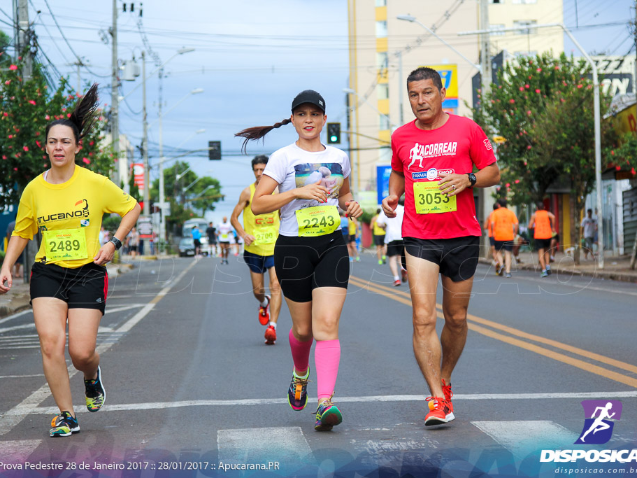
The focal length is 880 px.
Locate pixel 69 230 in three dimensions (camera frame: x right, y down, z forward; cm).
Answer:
(-159, -5, 562)

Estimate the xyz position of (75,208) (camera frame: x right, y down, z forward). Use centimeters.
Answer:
(-156, -20, 567)

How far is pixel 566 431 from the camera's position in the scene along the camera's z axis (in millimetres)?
5206

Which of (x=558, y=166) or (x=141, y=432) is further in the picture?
(x=558, y=166)

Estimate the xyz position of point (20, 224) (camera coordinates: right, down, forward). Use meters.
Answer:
(-1.95, -0.10, 5.78)

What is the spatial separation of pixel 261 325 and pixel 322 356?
6.67 meters

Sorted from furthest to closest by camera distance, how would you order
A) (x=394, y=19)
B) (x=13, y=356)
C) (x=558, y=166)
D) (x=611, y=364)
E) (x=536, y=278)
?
1. (x=394, y=19)
2. (x=558, y=166)
3. (x=536, y=278)
4. (x=13, y=356)
5. (x=611, y=364)

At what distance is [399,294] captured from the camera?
17.0 m

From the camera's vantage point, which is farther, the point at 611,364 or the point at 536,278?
the point at 536,278

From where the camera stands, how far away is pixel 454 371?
778 cm

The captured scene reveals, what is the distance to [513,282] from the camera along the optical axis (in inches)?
844

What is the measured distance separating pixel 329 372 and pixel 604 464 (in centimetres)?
173

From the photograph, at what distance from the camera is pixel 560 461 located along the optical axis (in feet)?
14.8

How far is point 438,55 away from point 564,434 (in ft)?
244

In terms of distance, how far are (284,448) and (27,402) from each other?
273cm

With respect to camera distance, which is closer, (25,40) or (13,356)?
(13,356)

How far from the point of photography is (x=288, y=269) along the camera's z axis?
5.56m

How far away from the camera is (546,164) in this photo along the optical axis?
2942 centimetres

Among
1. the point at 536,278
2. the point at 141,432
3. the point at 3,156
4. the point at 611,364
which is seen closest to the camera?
the point at 141,432

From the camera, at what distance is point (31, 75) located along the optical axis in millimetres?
21955

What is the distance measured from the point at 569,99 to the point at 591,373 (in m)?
22.3

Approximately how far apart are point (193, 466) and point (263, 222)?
605 centimetres

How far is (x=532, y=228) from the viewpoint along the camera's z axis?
22.7 meters
